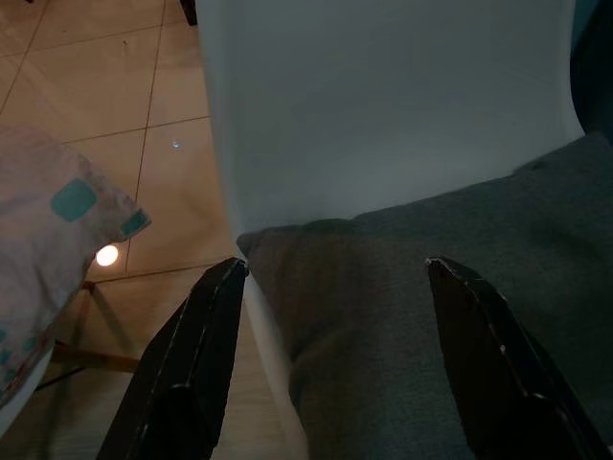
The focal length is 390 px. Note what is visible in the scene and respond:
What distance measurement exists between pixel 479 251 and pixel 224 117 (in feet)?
0.865

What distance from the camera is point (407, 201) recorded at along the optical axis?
44.8 centimetres

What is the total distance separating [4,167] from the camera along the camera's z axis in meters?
0.411

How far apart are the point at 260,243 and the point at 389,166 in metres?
0.169

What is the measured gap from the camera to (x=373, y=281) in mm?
329

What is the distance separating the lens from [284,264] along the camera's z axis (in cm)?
37.3

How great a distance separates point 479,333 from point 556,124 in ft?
1.473

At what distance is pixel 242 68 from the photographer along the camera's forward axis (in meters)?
0.357

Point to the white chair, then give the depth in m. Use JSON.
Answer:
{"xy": [383, 106], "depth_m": 0.408}

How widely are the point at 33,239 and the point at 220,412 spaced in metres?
0.410

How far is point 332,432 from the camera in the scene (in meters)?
0.294

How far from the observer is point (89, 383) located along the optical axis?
888 mm

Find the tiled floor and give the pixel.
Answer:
[116,96]

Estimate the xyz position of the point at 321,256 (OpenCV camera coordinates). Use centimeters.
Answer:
(1.0, 2.6, 36.1)

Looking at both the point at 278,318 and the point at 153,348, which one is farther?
the point at 278,318

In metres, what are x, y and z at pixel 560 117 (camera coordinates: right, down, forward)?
(0.279, -0.122, 0.433)

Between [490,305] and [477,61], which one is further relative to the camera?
[477,61]

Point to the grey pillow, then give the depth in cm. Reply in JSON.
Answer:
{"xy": [383, 307], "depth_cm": 31.4}

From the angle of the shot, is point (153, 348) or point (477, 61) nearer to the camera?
point (153, 348)

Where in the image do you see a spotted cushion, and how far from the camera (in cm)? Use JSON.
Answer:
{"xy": [48, 241], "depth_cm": 40.3}

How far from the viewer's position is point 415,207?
38.7cm
